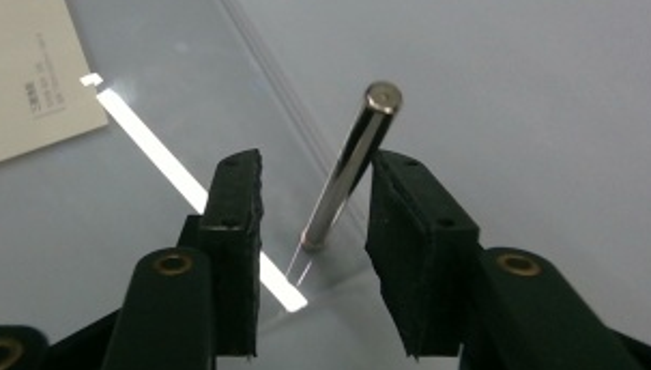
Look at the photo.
What's the distance from my viewpoint to pixel (346, 192)? 83 mm.
Is pixel (480, 87) in front of pixel (170, 153), as seen from the camera? No.
What's the depth to pixel (359, 323)? 127 mm.
